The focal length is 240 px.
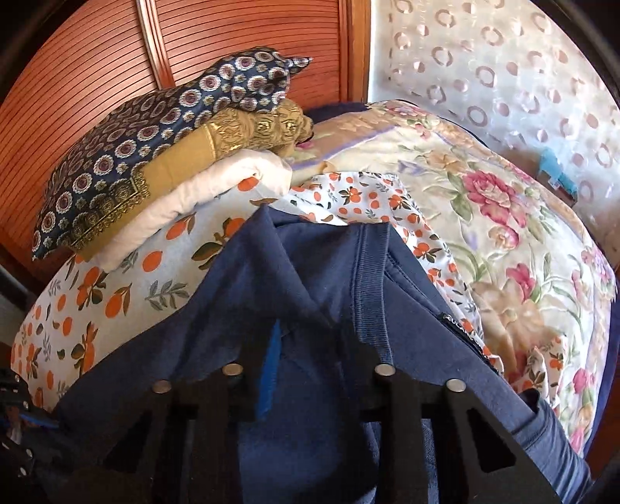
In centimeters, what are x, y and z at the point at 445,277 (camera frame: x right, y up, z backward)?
(25.4, -2.4, -39.3)

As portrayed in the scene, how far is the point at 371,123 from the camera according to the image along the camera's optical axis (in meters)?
0.683

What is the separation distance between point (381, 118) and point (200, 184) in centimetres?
79.6

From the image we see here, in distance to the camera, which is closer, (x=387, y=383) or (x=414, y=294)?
(x=387, y=383)

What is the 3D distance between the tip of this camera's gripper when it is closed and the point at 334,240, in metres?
0.052

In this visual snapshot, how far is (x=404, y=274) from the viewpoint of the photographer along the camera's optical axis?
0.461ft

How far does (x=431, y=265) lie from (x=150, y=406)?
455 millimetres

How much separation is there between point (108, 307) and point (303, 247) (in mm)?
153

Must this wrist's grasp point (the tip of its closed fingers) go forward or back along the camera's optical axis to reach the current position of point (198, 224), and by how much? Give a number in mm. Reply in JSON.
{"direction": "forward", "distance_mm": 40}

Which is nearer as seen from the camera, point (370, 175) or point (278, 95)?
point (278, 95)

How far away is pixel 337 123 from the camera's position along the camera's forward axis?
65.7 cm

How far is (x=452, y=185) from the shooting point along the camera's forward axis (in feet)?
1.825

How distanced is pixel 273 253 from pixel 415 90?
185.2 cm

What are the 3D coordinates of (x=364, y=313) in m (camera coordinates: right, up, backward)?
(0.029, -0.025, -0.120)

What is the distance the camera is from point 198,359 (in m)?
0.104

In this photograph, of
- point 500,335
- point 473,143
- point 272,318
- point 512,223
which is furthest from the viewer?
point 473,143

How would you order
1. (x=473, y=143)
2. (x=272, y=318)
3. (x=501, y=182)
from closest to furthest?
(x=272, y=318), (x=501, y=182), (x=473, y=143)

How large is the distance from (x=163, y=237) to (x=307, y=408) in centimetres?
15.8

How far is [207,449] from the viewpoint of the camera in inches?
1.60

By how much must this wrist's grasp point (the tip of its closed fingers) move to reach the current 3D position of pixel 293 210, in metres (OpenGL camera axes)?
(-0.012, 0.076, -0.044)

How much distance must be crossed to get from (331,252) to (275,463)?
0.111m

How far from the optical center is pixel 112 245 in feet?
0.458

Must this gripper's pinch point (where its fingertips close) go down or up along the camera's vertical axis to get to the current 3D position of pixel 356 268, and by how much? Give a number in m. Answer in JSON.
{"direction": "up", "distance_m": 0.034}

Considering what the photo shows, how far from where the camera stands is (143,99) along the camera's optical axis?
0.119m

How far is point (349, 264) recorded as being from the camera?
129 mm

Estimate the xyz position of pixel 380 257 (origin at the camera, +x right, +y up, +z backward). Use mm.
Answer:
(41, 4, -132)

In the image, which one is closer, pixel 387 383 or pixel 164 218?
pixel 387 383
